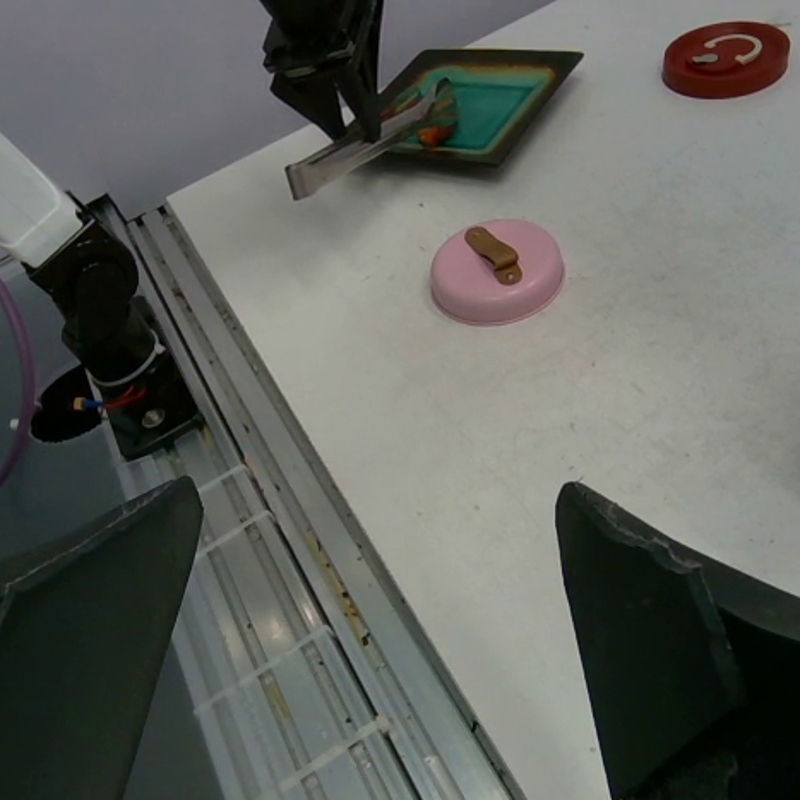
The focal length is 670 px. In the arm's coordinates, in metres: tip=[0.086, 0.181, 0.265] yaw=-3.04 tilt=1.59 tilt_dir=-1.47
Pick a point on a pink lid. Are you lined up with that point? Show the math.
Pink lid: at (466, 290)
Going straight down, the gripper lands at: (507, 770)
Gap right in the picture: about 0.001 m
Gap up in the picture: about 0.336 m
Picture right, in the arm's axes = (cos(yaw), sin(yaw)) = (cos(-3.04), sin(-3.04)) = (-0.995, -0.101)
Picture up, in the arm's axes = (-sin(yaw), cos(yaw)) = (0.101, -0.995)
Move = gap right * picture right + gap up * picture up = 0.001 * (-0.995, -0.101) + 0.336 * (0.101, -0.995) = (0.033, -0.334) m
Goal = tip + move = (0.086, 0.181) + (0.033, -0.334) = (0.119, -0.153) m
Distance to move = sqrt(0.033^2 + (-0.334)^2) = 0.336 m
Lined up (within 0.02 m)? 0.336 >= 0.02, so no
